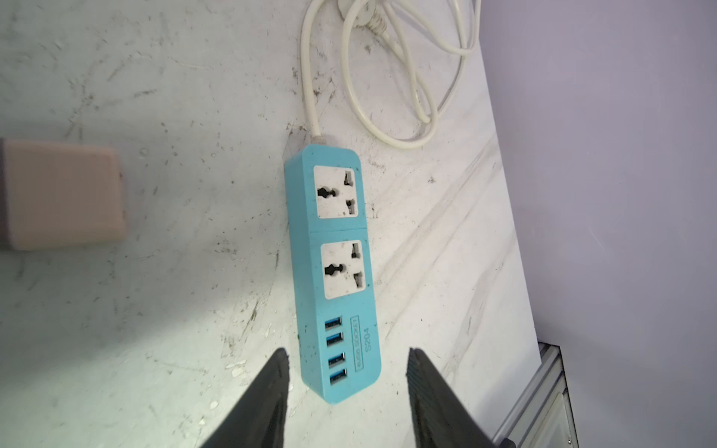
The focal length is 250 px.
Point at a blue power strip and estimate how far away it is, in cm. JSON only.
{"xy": [337, 322], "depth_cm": 16.9}
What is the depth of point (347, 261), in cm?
17.5
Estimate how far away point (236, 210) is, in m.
0.166
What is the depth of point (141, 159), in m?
0.141
